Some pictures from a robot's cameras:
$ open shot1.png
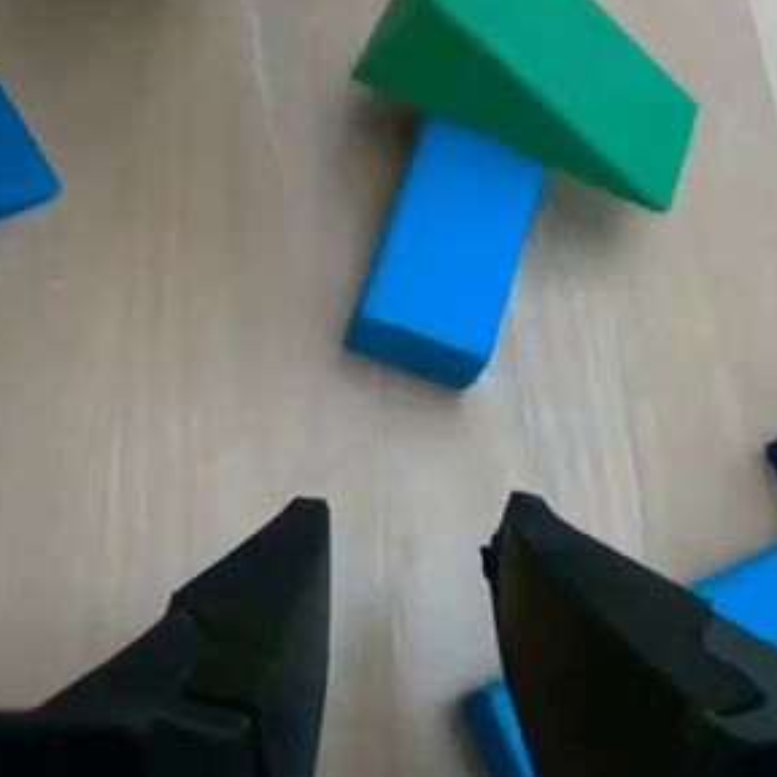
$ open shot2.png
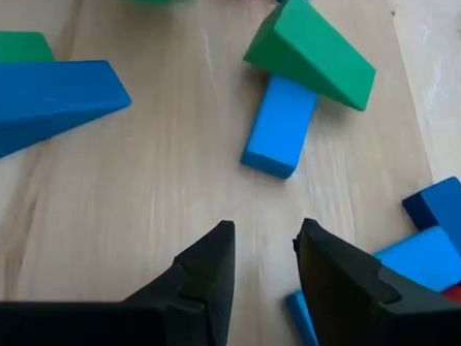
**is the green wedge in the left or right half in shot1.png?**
Right.

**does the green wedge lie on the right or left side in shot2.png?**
Right.

